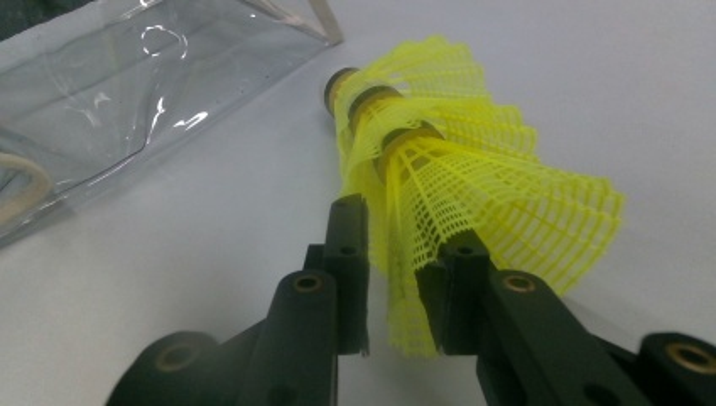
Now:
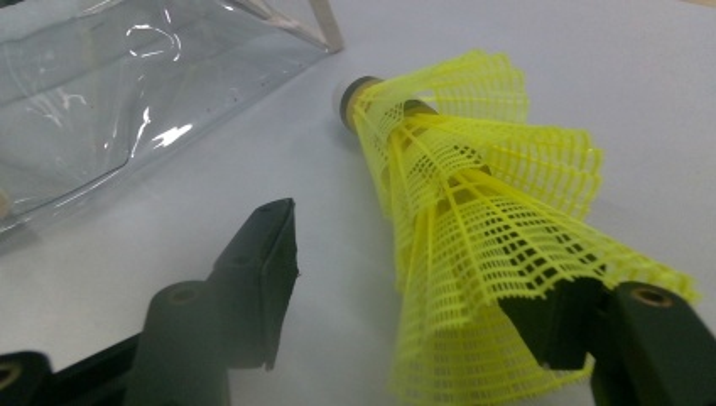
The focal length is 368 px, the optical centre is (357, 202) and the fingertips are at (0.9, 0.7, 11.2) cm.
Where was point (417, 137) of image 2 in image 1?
[378, 114]
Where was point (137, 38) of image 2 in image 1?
[157, 40]
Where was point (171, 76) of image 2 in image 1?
[183, 72]
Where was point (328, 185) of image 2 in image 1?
[315, 166]
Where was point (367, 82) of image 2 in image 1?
[347, 71]
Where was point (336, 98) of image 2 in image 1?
[322, 87]
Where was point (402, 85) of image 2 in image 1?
[371, 71]
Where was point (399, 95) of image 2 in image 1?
[369, 80]
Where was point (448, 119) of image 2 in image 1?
[408, 98]
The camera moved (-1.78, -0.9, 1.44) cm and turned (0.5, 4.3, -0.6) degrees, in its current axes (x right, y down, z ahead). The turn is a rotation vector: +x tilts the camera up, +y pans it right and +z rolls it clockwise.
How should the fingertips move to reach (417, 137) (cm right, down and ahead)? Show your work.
In image 1: (378, 114)
Lens distortion: small
Without the rotation = (378, 114) rotated by (-0.5, -4.3, 0.6) degrees = (351, 118)
Disparity in x = 351 - 417 = -66 px
Pixels from centre = 351 - 357 = -6 px
Depth = (focal length * move right - pixels from centre * move ahead) / disparity = (368 * (-1.78) - (-6) * 1.44) / (-66) = (-655.04 - (-8.64)) / (-66) = -646.4 / (-66) = 9.8 cm
Right of the camera = (x - centre x) * depth / focal length = (417 - 357) * 9.8 / 368 = 1.6 cm
Down from the camera = (y - centre y) * depth / focal length = (137 - 202) * 9.8 / 368 = -1.7 cm
Offset = (right, down, depth) - fingertips = (1.6, -1.7, 9.8) - (0.9, 0.7, 11.2) = (0.7, -2.4, -1.4) cm
If I closed now, would that point be between the fingertips? no
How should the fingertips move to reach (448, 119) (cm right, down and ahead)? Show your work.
In image 1: (408, 98)
Lens distortion: small
Without the rotation = (408, 98) rotated by (-0.5, -4.3, 0.6) degrees = (381, 103)
Disparity in x = 381 - 448 = -67 px
Pixels from centre = 381 - 357 = 24 px
Depth = (focal length * move right - pixels from centre * move ahead) / disparity = (368 * (-1.78) - 24 * 1.44) / (-67) = (-655.04 - 34.56) / (-67) = -689.6 / (-67) = 10.3 cm
Right of the camera = (x - centre x) * depth / focal length = (448 - 357) * 10.3 / 368 = 2.5 cm
Down from the camera = (y - centre y) * depth / focal length = (119 - 202) * 10.3 / 368 = -2.3 cm
Offset = (right, down, depth) - fingertips = (2.5, -2.3, 10.3) - (0.9, 0.7, 11.2) = (1.6, -3.0, -0.9) cm
If I closed now, would that point be between the fingertips? no
